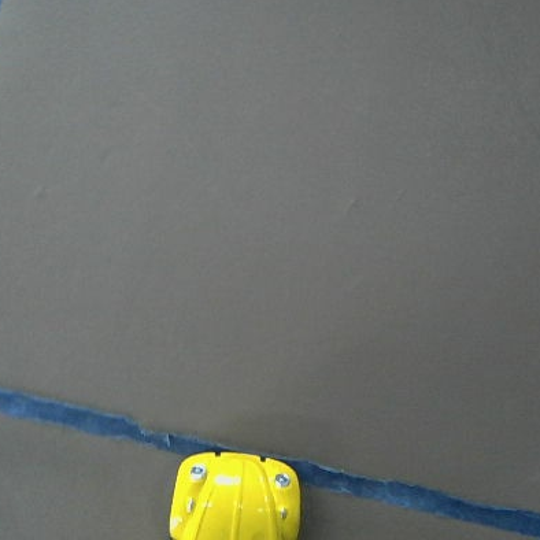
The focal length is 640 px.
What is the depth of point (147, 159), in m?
0.261
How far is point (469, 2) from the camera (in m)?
0.274
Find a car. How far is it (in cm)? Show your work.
Pixel: (229, 495)
Edges: (173, 496), (299, 496)
Size in the image = 299 - 173 = 126 px
Physical size: about 4.7 cm
Depth = focal length * physical size / size in the image = 640 * 4.7 / 126 = 23.9 cm
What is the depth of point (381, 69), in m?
0.269
